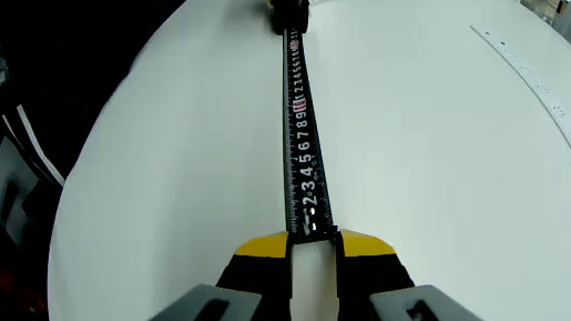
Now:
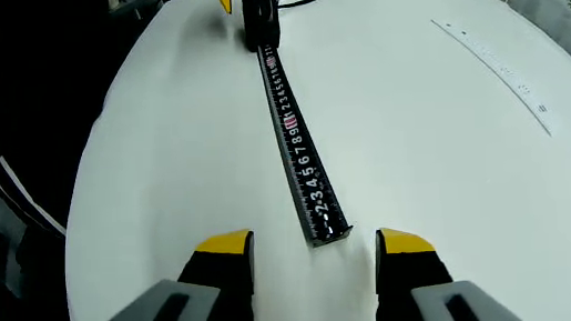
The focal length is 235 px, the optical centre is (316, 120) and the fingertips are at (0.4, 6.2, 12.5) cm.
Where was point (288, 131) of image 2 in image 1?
[295, 114]
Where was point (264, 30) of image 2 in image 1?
[293, 14]
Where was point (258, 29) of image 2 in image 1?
[287, 12]
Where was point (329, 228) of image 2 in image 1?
[313, 224]
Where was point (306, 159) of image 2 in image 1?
[306, 145]
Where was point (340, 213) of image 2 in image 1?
[328, 210]
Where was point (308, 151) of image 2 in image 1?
[311, 137]
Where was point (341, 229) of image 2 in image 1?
[326, 228]
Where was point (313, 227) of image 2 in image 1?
[294, 219]
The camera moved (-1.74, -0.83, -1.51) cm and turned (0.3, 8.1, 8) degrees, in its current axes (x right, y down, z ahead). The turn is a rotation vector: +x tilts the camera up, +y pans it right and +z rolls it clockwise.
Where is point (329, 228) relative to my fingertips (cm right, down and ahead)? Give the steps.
In image 1: (313, 224)
Lens distortion: small
Corrected for the turn = (313, 224) rotated by (-0.3, -8.1, -8) degrees = (294, 228)
Parallax in x = 294 - 329 = -35 px
Pixels from centre = 294 - 316 = -22 px
Depth = (focal length × move right - pixels from centre × move ahead) / parallax = (235 × (-1.74) - (-22) × (-1.51)) / (-35) = (-408.9 - 33.22) / (-35) = -442.12 / (-35) = 12.6 cm
Right of the camera ≈ 0.8 cm
Down from the camera ≈ 6.2 cm
Offset = (right, down, depth) - fingertips = (0.8, 6.2, 12.6) - (0.4, 6.2, 12.5) = (0.4, 0.0, 0.1) cm
Between the fingers? yes
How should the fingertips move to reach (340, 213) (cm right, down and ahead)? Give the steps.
In image 1: (328, 210)
Lens distortion: small
Corrected for the turn = (328, 210) rotated by (-0.3, -8.1, -8) degrees = (307, 211)
Parallax in x = 307 - 340 = -33 px
Pixels from centre = 307 - 316 = -9 px
Depth = (focal length × move right - pixels from centre × move ahead) / parallax = (235 × (-1.74) - (-9) × (-1.51)) / (-33) = (-408.9 - 13.59) / (-33) = -422.49 / (-33) = 12.8 cm
Right of the camera ≈ 1.4 cm
Down from the camera ≈ 5.4 cm
Offset = (right, down, depth) - fingertips = (1.4, 5.4, 12.8) - (0.4, 6.2, 12.5) = (1.0, -0.8, 0.3) cm
Between the fingers? yes
